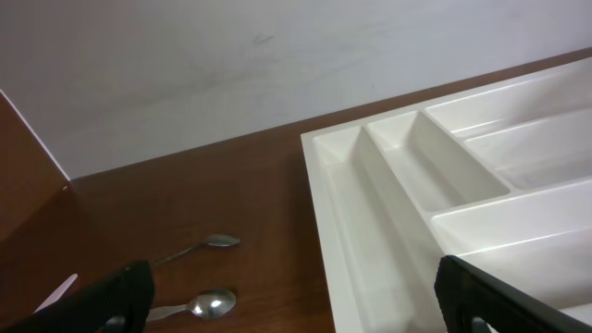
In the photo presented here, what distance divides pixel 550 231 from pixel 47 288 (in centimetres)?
55.7

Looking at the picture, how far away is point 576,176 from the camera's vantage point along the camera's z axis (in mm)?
314

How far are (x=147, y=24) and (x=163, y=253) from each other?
1.267 ft

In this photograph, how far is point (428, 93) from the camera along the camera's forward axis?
57.1cm

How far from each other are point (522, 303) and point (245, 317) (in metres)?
0.254

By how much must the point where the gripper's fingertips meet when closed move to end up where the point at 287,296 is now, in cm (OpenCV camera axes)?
(-0.9, 8.7, 18.5)

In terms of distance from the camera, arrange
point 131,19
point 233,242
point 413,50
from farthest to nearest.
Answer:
point 413,50 → point 131,19 → point 233,242

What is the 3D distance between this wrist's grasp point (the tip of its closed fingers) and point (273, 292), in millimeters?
212

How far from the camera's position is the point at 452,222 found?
0.846 feet

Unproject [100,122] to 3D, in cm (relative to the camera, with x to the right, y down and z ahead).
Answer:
(-38.8, -8.8, 58.7)

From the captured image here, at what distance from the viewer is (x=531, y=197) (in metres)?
0.248

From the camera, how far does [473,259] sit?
10.46 inches

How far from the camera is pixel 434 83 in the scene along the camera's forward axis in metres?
0.590

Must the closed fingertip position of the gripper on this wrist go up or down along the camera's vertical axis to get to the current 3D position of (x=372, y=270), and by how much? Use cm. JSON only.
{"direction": "down", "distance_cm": 6.6}

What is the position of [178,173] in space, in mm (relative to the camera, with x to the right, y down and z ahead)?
(-218, 11, 549)

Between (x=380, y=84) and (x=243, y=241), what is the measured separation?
40.7 centimetres

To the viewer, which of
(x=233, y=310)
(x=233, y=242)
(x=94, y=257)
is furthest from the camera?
(x=94, y=257)

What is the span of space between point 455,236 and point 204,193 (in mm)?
349

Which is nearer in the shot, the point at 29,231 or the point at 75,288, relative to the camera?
the point at 75,288

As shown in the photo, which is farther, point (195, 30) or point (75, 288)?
point (195, 30)

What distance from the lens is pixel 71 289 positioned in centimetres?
36.0

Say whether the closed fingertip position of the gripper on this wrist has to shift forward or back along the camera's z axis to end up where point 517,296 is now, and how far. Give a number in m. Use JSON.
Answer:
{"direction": "back", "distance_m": 0.029}

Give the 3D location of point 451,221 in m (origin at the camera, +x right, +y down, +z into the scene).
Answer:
(0.133, 0.047, 0.257)

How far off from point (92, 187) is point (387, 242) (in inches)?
22.82

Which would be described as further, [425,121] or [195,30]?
[195,30]

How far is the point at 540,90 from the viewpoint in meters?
0.417

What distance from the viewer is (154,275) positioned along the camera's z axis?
0.345m
